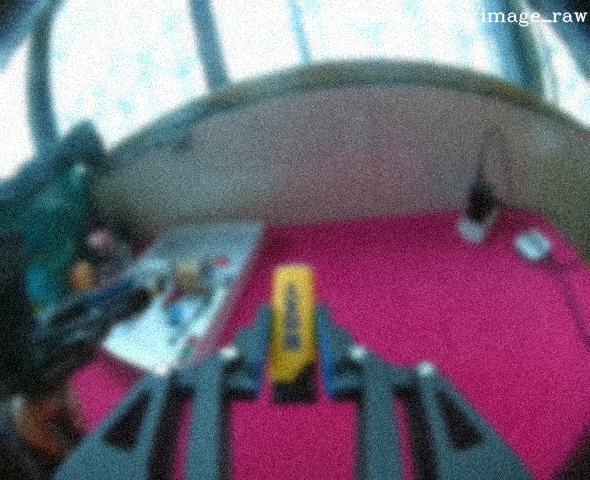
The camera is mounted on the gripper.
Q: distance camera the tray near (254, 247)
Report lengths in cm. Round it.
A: 36cm
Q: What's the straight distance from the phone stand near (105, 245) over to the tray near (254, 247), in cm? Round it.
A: 40cm
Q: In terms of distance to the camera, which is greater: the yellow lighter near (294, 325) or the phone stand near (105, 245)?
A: The phone stand
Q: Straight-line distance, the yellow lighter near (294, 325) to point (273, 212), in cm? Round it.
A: 36cm
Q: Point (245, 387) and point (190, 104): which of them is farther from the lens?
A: Point (190, 104)
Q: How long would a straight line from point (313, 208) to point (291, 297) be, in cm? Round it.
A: 33cm
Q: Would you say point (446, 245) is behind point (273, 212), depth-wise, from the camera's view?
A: No
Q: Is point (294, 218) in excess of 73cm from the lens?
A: No
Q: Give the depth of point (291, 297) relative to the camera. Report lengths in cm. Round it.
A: 12cm
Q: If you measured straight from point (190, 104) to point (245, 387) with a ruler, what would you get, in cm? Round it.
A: 48cm
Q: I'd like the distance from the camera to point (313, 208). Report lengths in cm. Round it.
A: 43cm
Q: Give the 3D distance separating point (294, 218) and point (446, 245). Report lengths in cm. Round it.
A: 29cm
